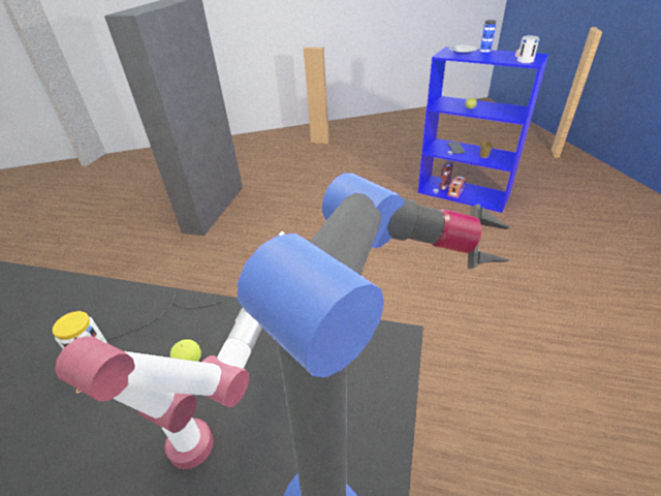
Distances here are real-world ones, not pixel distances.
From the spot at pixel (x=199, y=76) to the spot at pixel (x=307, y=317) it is 226 cm.
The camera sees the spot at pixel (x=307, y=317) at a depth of 26 cm.
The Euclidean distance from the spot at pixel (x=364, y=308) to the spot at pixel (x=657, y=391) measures 179 cm.
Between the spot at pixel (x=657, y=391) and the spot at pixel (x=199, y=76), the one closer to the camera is the spot at pixel (x=657, y=391).
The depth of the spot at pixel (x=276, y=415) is 81 cm.
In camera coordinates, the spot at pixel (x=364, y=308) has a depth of 29 cm.
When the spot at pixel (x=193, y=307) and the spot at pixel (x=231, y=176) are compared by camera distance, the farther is the spot at pixel (x=231, y=176).
